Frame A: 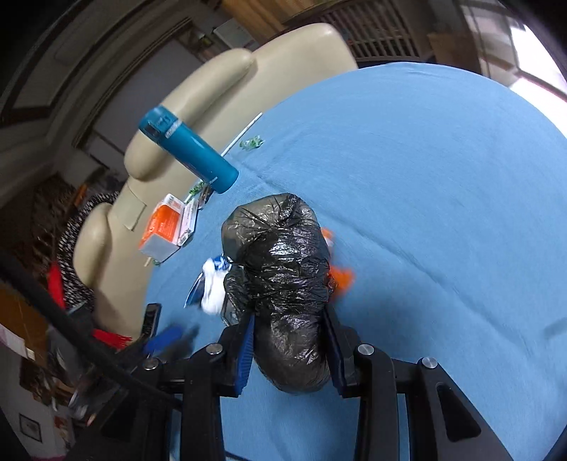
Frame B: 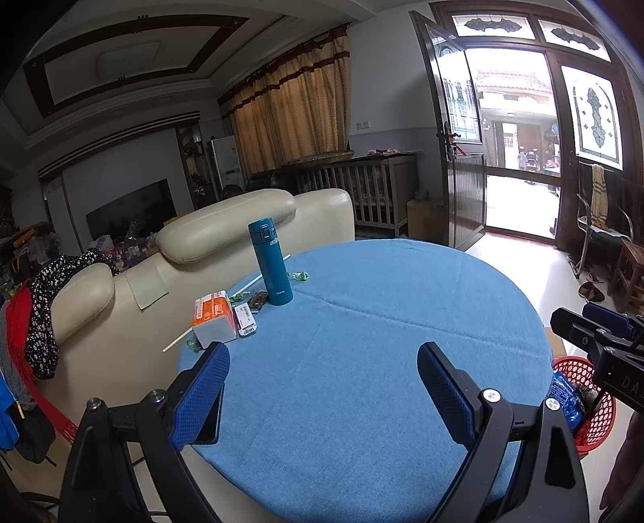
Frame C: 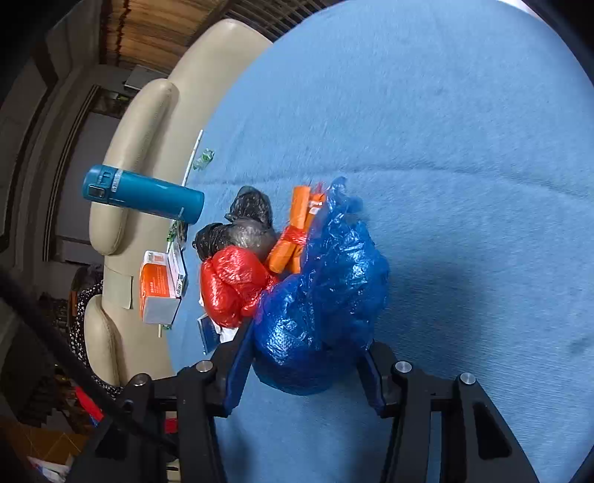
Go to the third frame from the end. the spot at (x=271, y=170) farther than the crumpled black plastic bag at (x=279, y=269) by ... 0.246 m.
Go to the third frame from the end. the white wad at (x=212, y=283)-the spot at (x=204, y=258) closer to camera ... The white wad at (x=212, y=283).
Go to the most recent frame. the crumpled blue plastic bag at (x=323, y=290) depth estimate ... 0.094 m.
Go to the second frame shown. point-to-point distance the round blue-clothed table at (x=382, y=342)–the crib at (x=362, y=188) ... 2.080 m.
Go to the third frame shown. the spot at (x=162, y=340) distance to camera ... 0.633 m.
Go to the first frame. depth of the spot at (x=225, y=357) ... 0.072 m.
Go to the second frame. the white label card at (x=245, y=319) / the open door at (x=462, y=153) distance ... 1.719 m.
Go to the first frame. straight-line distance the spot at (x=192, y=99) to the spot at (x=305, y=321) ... 0.643 m.
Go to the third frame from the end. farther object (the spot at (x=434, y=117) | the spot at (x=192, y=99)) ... The spot at (x=192, y=99).
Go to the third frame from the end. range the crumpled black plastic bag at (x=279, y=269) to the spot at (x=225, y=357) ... 0.048 m.
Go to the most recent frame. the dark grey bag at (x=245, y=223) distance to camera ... 0.191 m.
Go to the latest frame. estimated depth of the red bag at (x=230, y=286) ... 0.144 m.
